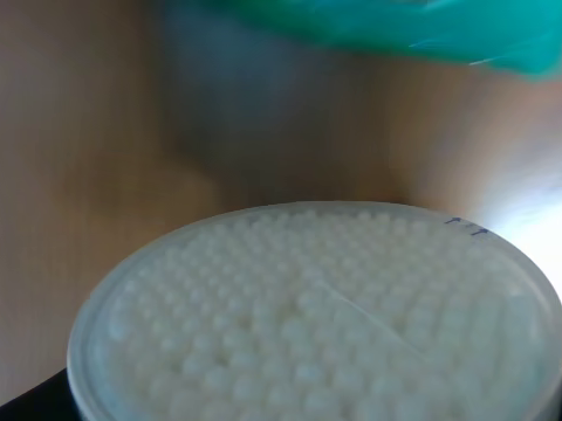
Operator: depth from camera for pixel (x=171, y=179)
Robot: 147 millimeters
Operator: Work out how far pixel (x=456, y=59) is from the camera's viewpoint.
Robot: 102 millimeters
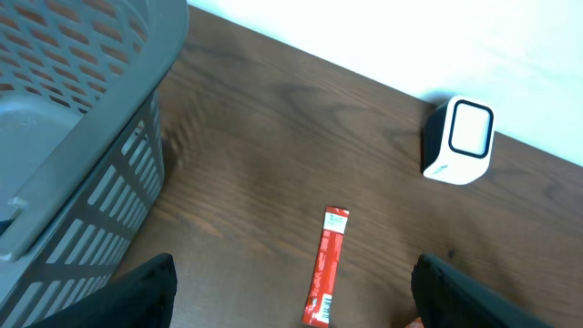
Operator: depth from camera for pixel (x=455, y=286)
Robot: 72 millimeters
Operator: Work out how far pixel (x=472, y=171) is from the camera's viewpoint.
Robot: 463 millimeters
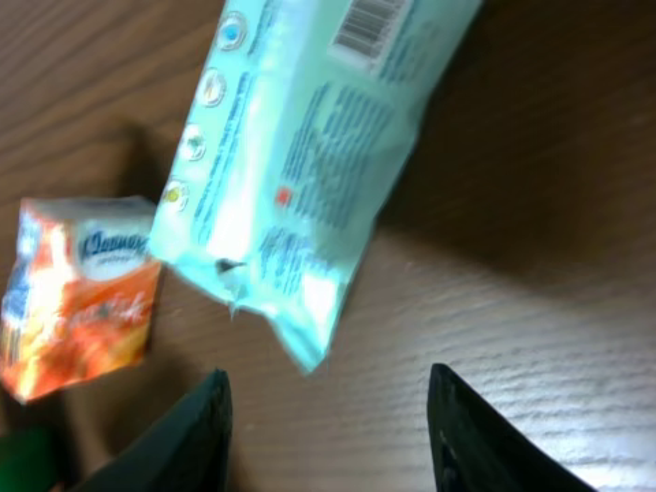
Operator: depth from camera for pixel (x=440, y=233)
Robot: 142 millimeters
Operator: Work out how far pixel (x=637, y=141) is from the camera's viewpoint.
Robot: 118 millimeters
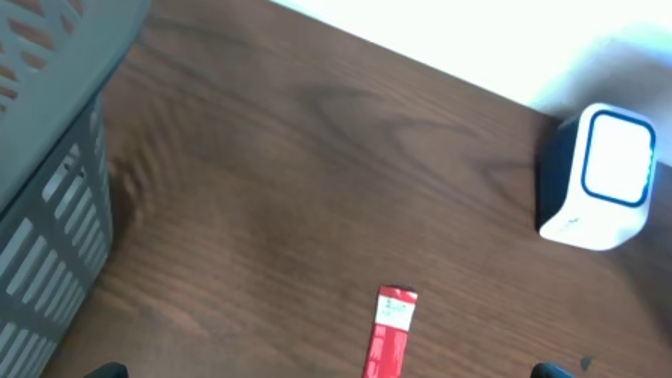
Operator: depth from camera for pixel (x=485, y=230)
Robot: 488 millimeters
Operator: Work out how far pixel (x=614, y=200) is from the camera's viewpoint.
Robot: 459 millimeters
